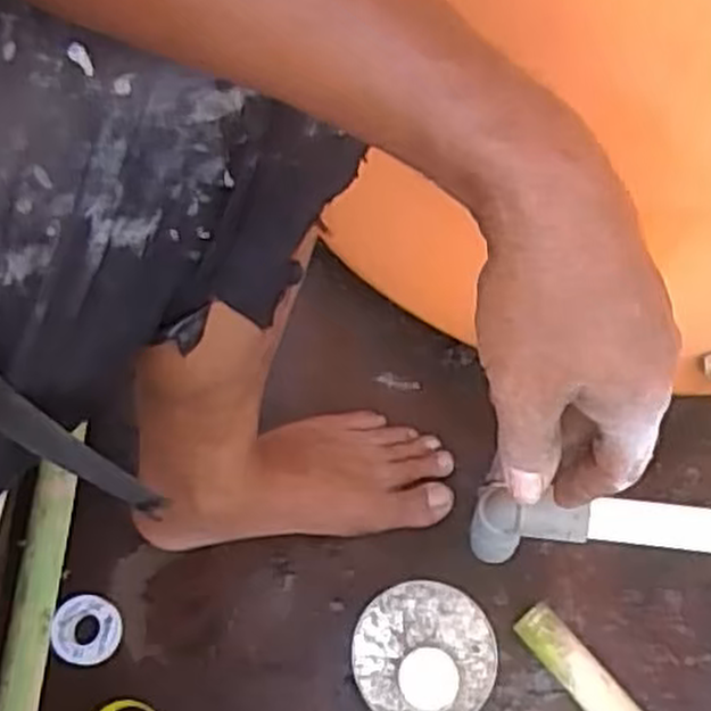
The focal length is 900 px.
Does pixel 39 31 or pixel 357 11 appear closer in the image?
pixel 357 11

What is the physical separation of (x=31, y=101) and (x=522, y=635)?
1.716 ft

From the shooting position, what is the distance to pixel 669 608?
706 mm

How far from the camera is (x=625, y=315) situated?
32.3 centimetres

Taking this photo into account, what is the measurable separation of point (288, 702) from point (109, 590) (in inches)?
6.77

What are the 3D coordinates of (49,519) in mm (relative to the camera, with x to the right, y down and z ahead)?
(-247, 132, 718)

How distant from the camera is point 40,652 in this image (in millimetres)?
694

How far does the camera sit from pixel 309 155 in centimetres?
41.8

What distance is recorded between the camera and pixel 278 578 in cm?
73.9

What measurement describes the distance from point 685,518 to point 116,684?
44.5 cm

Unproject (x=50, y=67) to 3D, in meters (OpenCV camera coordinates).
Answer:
(-0.119, -0.112, 0.351)

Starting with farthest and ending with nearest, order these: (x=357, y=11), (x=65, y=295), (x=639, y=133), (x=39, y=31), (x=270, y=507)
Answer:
(x=270, y=507) > (x=639, y=133) > (x=65, y=295) > (x=39, y=31) > (x=357, y=11)

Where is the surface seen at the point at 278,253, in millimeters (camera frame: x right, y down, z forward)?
(-38, -50, 442)

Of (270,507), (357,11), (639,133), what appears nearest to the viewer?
(357,11)

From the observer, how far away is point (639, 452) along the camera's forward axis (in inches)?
14.29

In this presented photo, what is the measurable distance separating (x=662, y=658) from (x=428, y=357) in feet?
1.012

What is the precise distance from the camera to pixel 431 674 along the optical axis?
0.593m

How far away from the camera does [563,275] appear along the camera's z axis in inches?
12.17

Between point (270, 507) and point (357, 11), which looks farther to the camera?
point (270, 507)

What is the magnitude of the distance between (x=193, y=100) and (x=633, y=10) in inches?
8.30

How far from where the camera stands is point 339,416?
0.763 meters

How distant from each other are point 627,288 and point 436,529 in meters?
0.448

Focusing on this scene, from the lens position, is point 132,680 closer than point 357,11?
No
